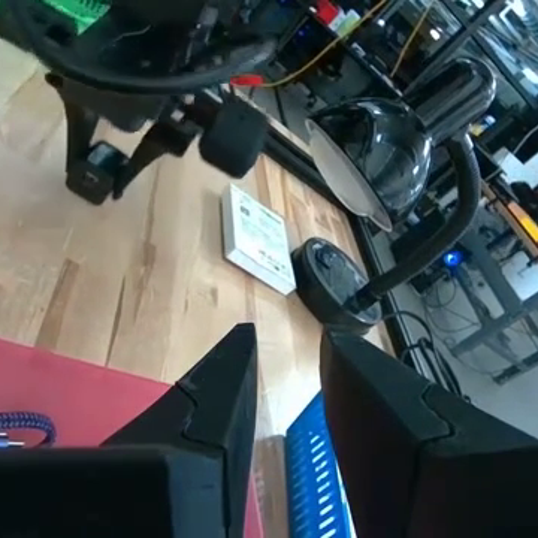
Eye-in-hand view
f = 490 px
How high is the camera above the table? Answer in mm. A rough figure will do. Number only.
240
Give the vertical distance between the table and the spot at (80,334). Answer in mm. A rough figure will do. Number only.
0
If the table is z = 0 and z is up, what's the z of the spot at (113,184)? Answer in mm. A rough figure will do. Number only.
35
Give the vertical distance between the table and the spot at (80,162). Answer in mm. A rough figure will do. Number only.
35
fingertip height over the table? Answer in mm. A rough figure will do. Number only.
183
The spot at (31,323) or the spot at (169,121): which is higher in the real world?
spot at (169,121)
